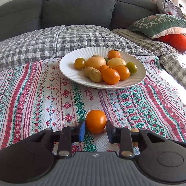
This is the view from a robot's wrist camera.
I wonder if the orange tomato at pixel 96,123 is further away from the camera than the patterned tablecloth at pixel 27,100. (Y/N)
N.
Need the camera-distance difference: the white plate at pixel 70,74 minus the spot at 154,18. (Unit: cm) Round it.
-20 cm.
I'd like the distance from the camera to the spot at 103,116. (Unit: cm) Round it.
15 cm.
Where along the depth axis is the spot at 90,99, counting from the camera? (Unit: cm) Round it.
21 cm.
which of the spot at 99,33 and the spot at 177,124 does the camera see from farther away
The spot at 99,33.
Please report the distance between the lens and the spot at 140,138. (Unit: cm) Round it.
8 cm.
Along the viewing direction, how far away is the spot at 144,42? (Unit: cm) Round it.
44 cm.
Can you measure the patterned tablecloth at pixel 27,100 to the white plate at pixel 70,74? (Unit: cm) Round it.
11 cm.
